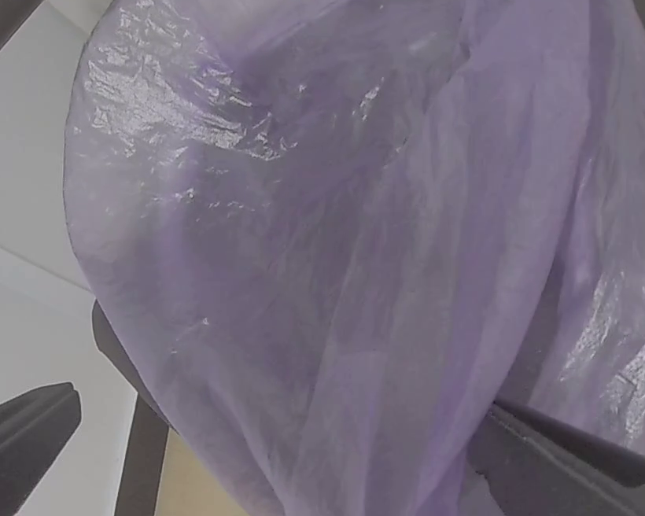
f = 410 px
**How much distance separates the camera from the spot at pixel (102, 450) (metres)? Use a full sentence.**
From the lens, the spot at pixel (102, 450) is about 0.640 m away.

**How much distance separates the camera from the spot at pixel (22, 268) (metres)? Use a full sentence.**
From the lens, the spot at pixel (22, 268) is about 0.264 m away.

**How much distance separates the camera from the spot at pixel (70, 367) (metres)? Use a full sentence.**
From the lens, the spot at pixel (70, 367) is about 0.619 m away.

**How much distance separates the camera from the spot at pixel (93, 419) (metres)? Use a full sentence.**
From the lens, the spot at pixel (93, 419) is about 0.636 m away.

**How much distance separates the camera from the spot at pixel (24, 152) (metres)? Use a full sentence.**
From the lens, the spot at pixel (24, 152) is about 0.560 m away.

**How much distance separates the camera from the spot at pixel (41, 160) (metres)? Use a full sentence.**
From the lens, the spot at pixel (41, 160) is about 0.592 m away.

